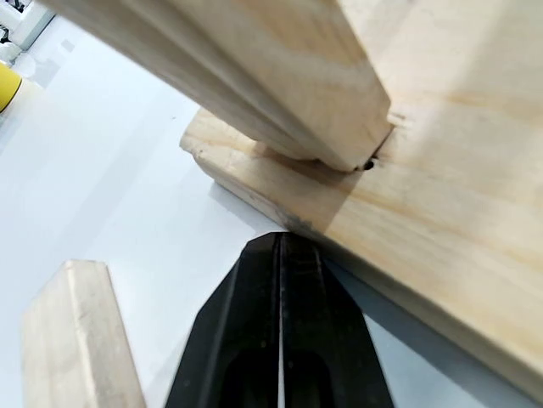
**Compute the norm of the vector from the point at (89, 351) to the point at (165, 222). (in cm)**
6.0 cm

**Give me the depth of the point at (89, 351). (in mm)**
94 mm

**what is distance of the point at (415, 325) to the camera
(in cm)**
7.2 cm

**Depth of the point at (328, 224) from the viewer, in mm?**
67 mm

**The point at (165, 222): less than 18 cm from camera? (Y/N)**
Y

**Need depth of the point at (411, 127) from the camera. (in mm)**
64 mm

